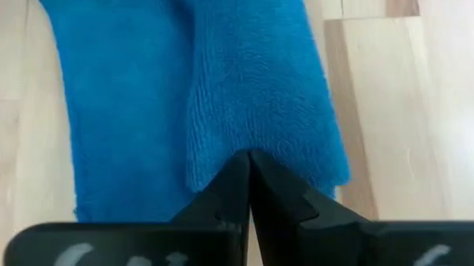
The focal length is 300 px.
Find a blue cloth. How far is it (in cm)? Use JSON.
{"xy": [147, 23], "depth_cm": 12.7}
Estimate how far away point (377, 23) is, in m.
0.13
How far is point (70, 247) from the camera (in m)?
0.04
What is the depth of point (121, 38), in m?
0.13
